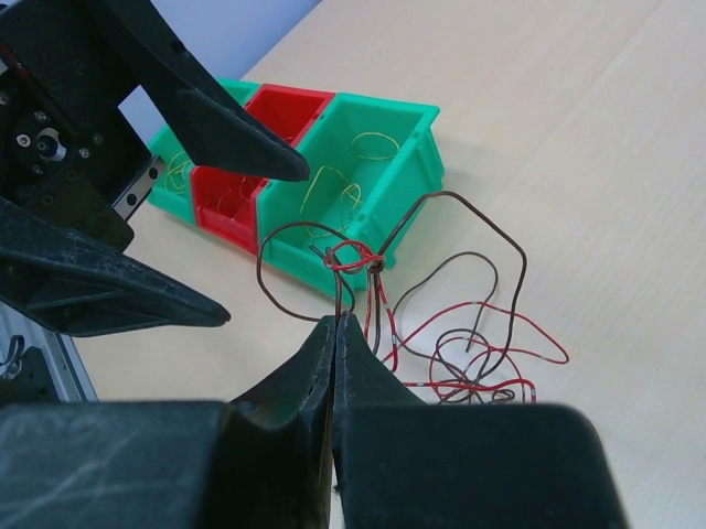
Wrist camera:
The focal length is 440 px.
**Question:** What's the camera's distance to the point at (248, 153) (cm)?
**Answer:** 22.0 centimetres.

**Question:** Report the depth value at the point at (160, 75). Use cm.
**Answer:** 19.6 centimetres.

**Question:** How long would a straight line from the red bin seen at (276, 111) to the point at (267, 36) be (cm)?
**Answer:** 32.9 centimetres.

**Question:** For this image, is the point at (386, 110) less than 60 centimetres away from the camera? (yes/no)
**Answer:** Yes.

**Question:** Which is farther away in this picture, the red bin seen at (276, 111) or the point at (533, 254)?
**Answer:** The red bin seen at (276, 111).

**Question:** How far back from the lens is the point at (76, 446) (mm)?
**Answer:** 32 millimetres.

